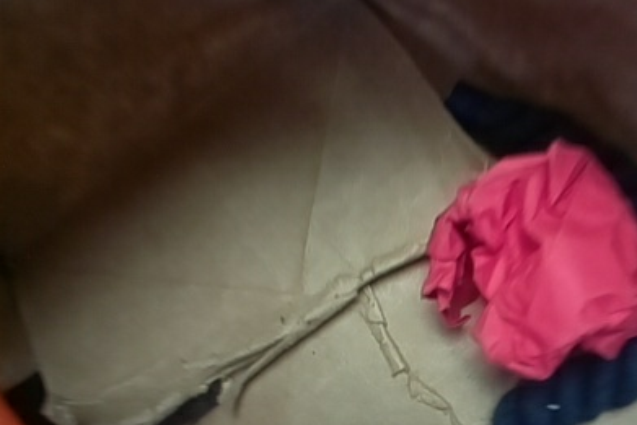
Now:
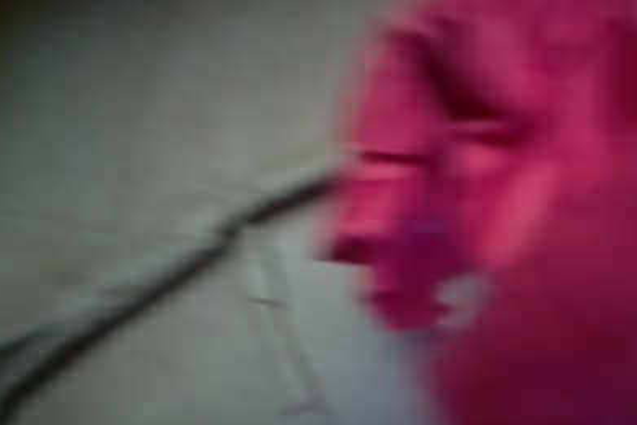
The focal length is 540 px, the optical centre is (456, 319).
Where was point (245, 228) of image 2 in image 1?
[367, 288]
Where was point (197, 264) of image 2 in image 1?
[344, 307]
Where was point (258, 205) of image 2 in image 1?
[372, 278]
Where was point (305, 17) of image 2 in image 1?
[386, 185]
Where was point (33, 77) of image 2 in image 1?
[235, 213]
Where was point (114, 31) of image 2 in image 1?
[282, 190]
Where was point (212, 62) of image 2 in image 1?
[340, 208]
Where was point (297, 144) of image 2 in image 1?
[388, 248]
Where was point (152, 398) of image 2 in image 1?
[325, 373]
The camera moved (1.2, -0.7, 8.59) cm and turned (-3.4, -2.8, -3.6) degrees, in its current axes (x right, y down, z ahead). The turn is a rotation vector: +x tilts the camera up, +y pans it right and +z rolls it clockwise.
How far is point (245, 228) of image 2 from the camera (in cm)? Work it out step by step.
In image 1: (367, 288)
Lens distortion: small
With the camera's turn undone = (367, 288) rotated by (3.4, 2.8, 3.6) degrees = (397, 251)
Shift in x = 397 - 245 = 152 px
Pixels from centre = 397 - 456 = -59 px
Depth = (focal length * move right - pixels from centre * move ahead) / shift = (540 * 1.2 - (-59) * 8.59) / 152 = (648 - (-506.81)) / 152 = 1154.81 / 152 = 7.6 cm
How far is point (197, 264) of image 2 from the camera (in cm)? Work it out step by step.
In image 1: (344, 307)
Lens distortion: small
With the camera's turn undone = (344, 307) rotated by (3.4, 2.8, 3.6) degrees = (373, 269)
Shift in x = 373 - 197 = 176 px
Pixels from centre = 373 - 456 = -83 px
Depth = (focal length * move right - pixels from centre * move ahead) / shift = (540 * 1.2 - (-83) * 8.59) / 176 = (648 - (-712.97)) / 176 = 1360.97 / 176 = 7.7 cm
